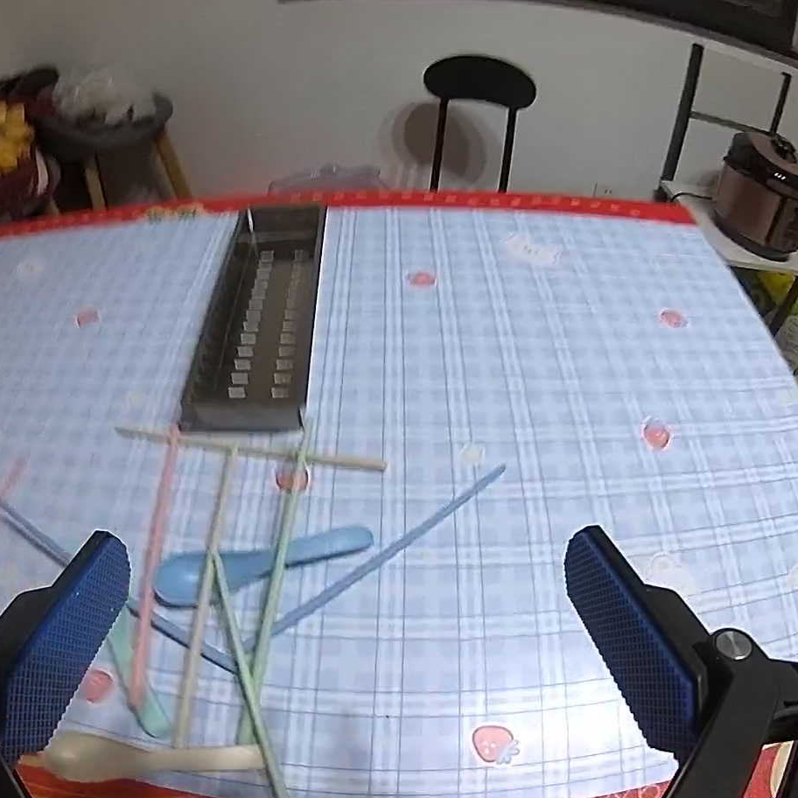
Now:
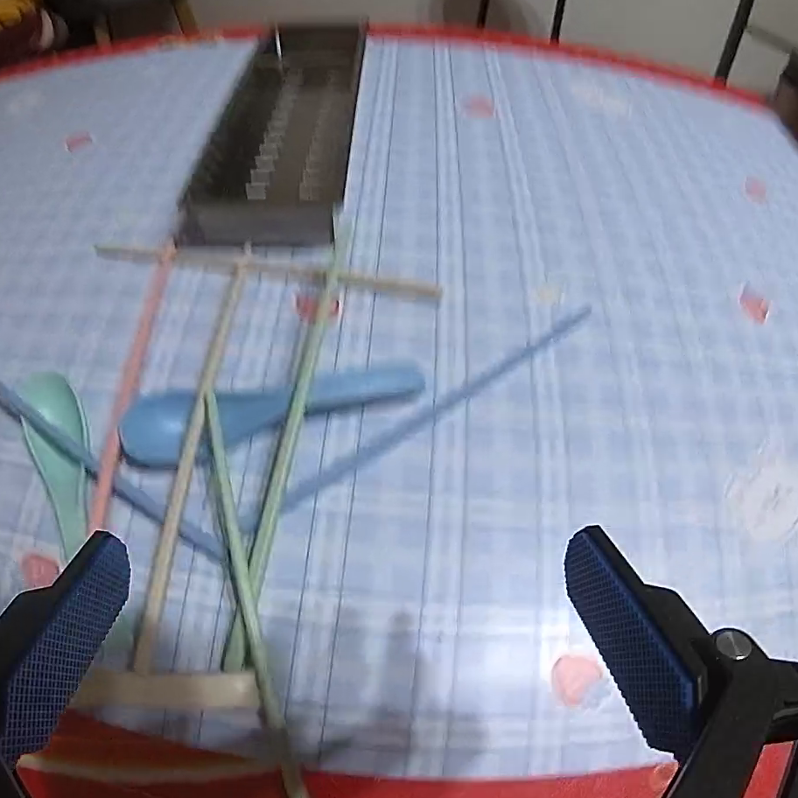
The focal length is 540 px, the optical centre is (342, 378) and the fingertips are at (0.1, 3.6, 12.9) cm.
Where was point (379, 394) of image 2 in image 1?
[338, 551]
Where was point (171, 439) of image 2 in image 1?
[190, 587]
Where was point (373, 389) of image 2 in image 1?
[334, 548]
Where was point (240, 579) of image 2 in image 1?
[245, 682]
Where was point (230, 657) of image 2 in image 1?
[242, 736]
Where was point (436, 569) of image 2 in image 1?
[384, 670]
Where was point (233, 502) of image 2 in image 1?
[237, 629]
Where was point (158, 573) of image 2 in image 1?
[188, 681]
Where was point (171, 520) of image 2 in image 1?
[194, 645]
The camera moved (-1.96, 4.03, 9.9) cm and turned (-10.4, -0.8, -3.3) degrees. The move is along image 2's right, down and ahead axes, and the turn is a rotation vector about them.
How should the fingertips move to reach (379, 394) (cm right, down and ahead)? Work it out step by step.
Match in image 1: (338, 551)
Lens distortion: too large to triangulate
Estimated depth ≈ 25.3 cm
Right of the camera = (x - centre x) * depth / focal length = (379 - 342) * 25.3 / 540 = 1.7 cm
Down from the camera = (y - centre y) * depth / focal length = (394 - 378) * 25.3 / 540 = 0.7 cm
From the fingertips = (right, down, depth) - fingertips = (1.7, 0.7, 25.3) - (0.1, 3.6, 12.9) = (1.6, -2.9, 12.4) cm
Between the fingers? no
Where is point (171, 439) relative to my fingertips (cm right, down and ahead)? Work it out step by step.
Match in image 1: (190, 587)
Lens distortion: too large to triangulate
Estimated depth ≈ 24.2 cm
Right of the camera ≈ -8.0 cm
Down from the camera ≈ 2.9 cm
From the fingertips = (right, down, depth) - fingertips = (-8.0, 2.9, 24.2) - (0.1, 3.6, 12.9) = (-8.1, -0.7, 11.3) cm
Between the fingers? no
